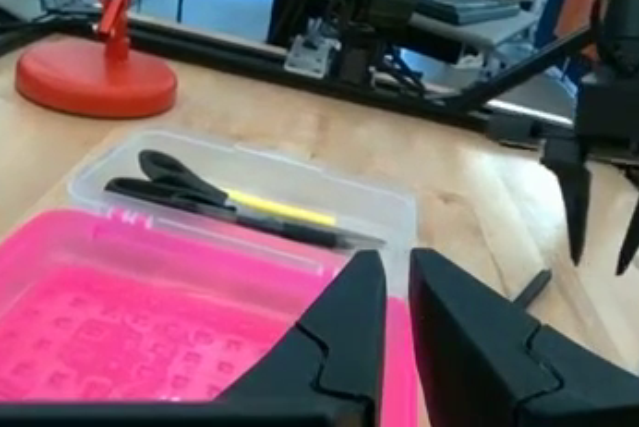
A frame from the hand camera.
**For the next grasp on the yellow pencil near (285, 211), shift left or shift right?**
Left

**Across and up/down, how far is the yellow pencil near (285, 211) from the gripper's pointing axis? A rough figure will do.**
2 inches to the left, then 5 inches down

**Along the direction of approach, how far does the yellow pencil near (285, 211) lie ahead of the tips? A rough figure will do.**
Approximately 12 inches

